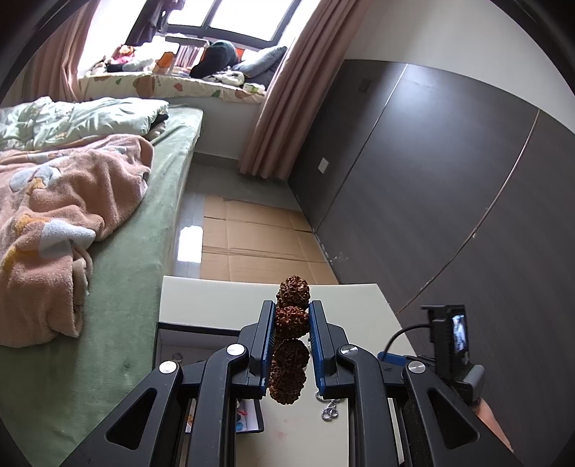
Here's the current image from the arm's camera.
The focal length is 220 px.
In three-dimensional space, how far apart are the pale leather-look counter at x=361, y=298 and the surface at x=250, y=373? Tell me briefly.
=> From the pale leather-look counter at x=361, y=298 to the surface at x=250, y=373 it is 407 mm.
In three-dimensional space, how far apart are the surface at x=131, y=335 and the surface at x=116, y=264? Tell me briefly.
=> From the surface at x=131, y=335 to the surface at x=116, y=264 it is 123 mm.
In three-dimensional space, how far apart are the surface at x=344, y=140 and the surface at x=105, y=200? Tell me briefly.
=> From the surface at x=344, y=140 to the surface at x=105, y=200 it is 1258 mm.
